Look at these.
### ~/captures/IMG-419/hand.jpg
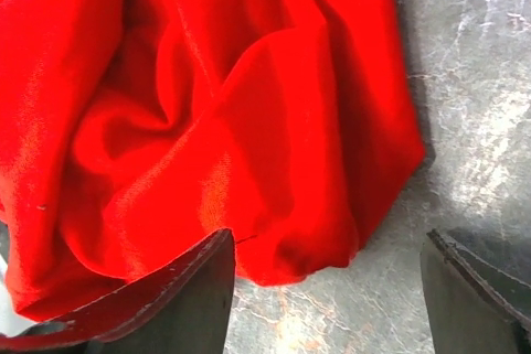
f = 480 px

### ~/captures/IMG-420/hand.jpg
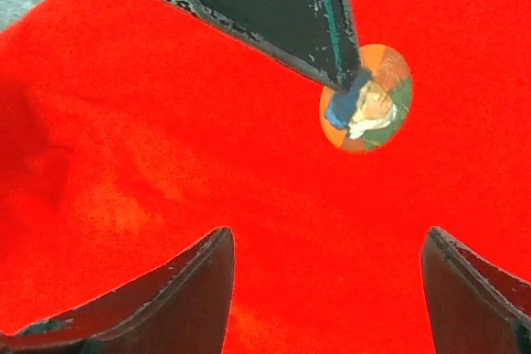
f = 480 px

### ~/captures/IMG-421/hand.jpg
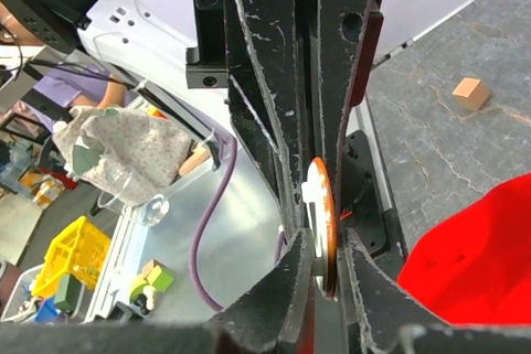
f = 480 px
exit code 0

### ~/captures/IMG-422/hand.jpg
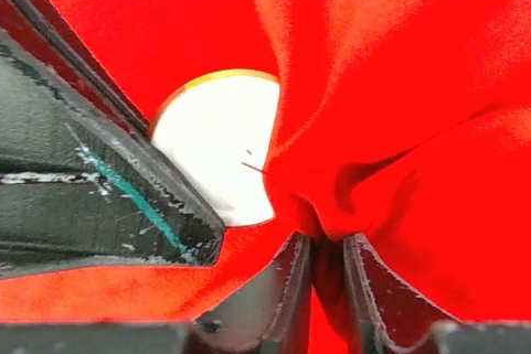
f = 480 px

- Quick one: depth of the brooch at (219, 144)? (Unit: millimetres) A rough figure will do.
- 114 mm
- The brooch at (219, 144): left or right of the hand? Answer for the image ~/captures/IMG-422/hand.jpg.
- Left
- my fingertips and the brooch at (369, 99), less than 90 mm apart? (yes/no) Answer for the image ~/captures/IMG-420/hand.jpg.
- Yes
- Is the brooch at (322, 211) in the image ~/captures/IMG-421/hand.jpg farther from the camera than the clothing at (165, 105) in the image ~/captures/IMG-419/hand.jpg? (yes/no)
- No
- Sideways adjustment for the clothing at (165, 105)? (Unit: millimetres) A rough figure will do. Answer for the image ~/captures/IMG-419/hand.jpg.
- Left: 63 mm
